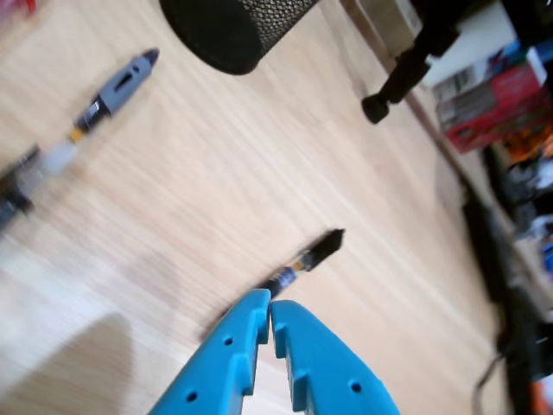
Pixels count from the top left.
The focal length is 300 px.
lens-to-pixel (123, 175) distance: 15 centimetres
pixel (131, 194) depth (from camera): 15 centimetres
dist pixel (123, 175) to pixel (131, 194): 1 centimetre
